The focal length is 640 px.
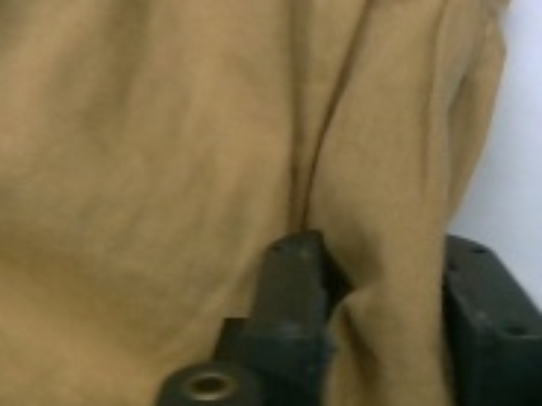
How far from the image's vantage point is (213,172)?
0.113 meters

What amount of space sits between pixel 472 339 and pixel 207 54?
0.076 meters

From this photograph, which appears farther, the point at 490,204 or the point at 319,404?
the point at 490,204

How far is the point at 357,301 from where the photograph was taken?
0.087 metres

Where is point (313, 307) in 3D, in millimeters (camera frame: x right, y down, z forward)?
(5, 13, 79)

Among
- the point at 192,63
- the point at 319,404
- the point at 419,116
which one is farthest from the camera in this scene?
the point at 192,63

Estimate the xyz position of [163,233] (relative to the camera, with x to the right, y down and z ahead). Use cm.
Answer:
(-1.7, 0.5, 10.7)

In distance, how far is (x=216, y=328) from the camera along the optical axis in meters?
0.100

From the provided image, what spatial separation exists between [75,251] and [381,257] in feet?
0.165

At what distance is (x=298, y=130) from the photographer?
114 mm

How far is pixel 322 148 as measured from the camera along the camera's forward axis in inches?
4.04

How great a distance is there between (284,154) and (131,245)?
30 mm

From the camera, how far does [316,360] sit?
0.073 meters

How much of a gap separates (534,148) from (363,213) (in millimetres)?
66

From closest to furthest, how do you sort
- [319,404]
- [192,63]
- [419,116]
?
1. [319,404]
2. [419,116]
3. [192,63]

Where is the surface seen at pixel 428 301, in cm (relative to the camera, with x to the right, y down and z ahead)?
(2.1, 1.3, 8.3)

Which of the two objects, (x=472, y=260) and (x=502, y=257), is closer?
(x=472, y=260)

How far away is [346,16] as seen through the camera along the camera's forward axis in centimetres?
11.5

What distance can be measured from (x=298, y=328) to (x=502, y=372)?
0.078ft

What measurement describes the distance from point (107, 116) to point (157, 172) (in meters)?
0.016

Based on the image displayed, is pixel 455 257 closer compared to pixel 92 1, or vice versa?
pixel 455 257

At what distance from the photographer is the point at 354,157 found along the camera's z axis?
96mm

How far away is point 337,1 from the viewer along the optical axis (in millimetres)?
116
